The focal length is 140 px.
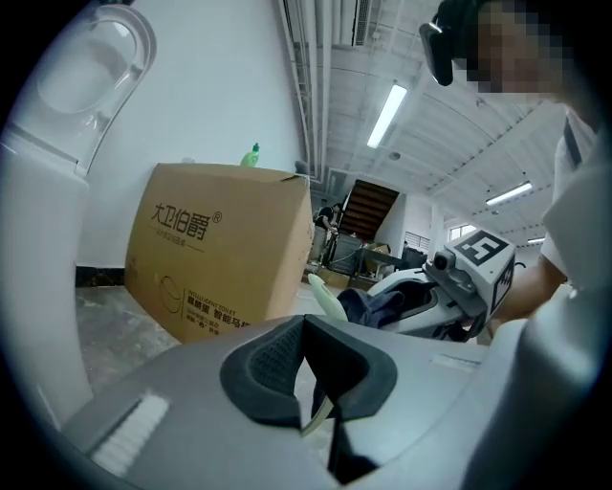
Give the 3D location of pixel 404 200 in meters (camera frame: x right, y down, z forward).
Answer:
(2.619, -1.148, 3.312)

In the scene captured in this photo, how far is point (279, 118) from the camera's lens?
1.489 metres

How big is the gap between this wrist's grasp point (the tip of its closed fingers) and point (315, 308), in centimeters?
127.3

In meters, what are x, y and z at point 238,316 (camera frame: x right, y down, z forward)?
(-0.190, 0.207, 0.363)

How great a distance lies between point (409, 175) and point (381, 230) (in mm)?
1890

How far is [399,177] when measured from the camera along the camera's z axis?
3.001m

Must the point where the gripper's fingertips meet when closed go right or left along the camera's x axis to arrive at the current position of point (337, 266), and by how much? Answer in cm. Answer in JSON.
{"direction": "right", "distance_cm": 69.0}

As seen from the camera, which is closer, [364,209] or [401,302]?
[401,302]

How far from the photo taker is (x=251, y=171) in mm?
409

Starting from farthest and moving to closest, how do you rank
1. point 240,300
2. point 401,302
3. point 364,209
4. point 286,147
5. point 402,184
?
point 364,209 > point 402,184 > point 286,147 > point 240,300 > point 401,302

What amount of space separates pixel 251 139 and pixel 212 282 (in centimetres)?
141.5

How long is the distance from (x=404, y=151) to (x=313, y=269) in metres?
3.095

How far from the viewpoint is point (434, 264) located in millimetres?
147

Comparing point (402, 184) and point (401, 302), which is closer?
point (401, 302)

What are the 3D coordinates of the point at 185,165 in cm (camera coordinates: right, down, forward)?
(-49.6, -32.4, 44.6)

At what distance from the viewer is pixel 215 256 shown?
1.248 ft

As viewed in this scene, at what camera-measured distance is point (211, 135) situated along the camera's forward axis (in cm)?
74.8

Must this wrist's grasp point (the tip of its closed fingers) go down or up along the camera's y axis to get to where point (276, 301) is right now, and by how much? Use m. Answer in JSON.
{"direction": "down", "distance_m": 0.115}

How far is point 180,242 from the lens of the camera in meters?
0.393

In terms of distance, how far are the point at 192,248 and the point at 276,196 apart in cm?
31.3

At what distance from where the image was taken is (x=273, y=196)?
390 mm

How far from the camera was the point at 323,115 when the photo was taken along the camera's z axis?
1.764m

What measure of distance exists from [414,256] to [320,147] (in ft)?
10.709

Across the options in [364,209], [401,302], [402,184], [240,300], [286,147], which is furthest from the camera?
[364,209]

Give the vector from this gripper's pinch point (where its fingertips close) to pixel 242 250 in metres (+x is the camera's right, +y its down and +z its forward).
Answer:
(-0.182, -0.035, 0.269)

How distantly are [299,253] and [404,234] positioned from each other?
142.76 inches

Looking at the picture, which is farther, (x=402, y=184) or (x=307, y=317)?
(x=402, y=184)
